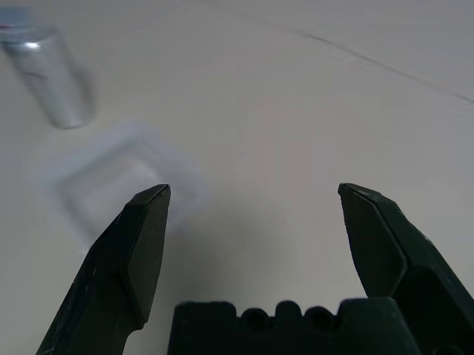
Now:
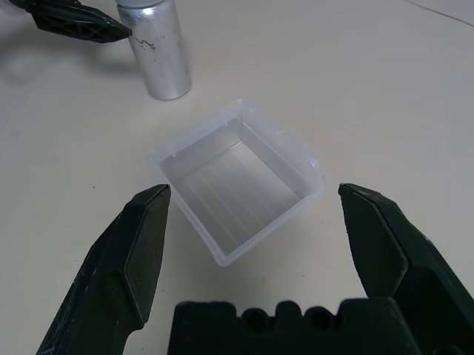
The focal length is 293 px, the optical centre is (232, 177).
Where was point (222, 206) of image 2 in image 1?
hidden
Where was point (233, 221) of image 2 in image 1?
hidden
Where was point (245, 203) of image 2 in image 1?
hidden
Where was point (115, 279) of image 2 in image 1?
on the gripper
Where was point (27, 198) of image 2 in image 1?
out of view
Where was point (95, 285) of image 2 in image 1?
on the gripper
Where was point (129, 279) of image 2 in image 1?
on the gripper
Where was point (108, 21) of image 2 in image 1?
out of view
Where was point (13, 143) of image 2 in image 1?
out of view
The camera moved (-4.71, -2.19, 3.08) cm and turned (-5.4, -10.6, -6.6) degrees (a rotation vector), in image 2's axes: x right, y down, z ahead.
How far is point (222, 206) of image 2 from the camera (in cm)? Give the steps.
In image 1: hidden, so can't triangulate
Depth by eye ≈ 26.4 cm
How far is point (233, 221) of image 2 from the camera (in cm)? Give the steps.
In image 1: hidden, so can't triangulate
Depth by eye ≈ 25.5 cm
